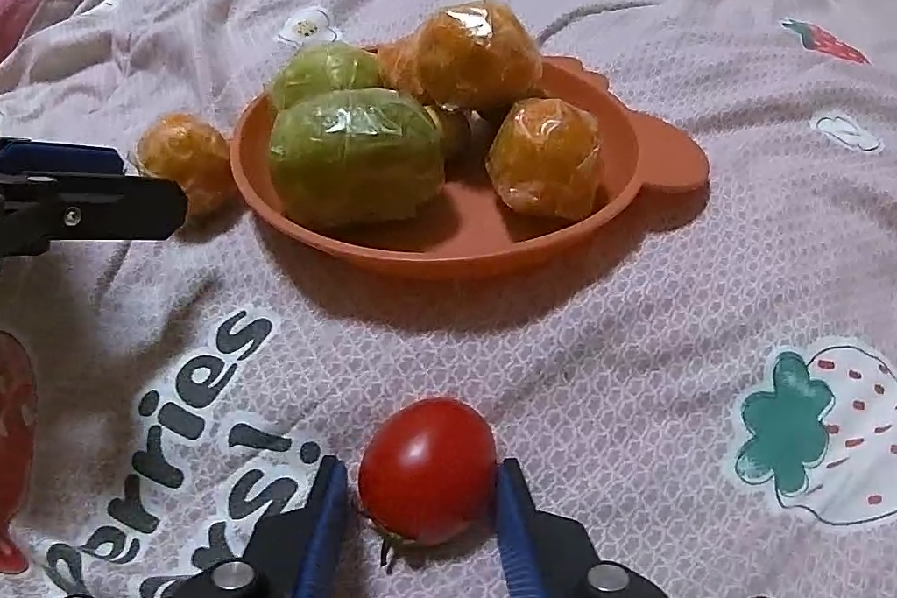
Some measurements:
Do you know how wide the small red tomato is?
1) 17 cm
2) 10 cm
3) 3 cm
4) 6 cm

3

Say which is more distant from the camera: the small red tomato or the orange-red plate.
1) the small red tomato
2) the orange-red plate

2

